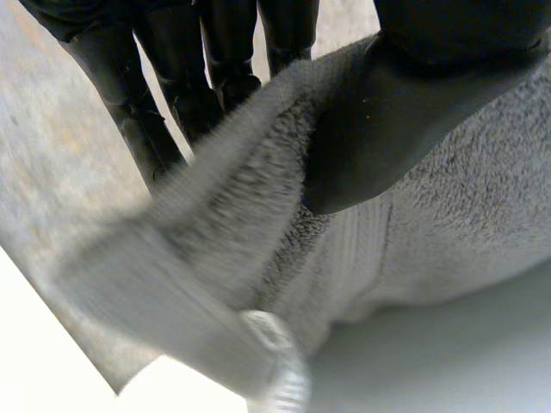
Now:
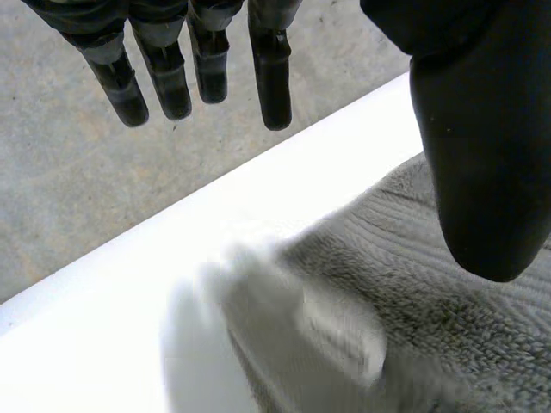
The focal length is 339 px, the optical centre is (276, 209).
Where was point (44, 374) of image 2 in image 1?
out of view
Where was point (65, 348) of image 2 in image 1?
out of view
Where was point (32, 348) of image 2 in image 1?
out of view
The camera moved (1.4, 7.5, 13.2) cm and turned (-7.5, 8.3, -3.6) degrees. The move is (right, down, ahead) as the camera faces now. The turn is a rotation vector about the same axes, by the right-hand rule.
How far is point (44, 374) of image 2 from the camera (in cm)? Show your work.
Match in image 1: out of view, so can't triangulate
Depth by eye ≈ 22.3 cm
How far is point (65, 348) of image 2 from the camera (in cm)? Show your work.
Match in image 1: out of view, so can't triangulate
Depth by eye ≈ 24.3 cm
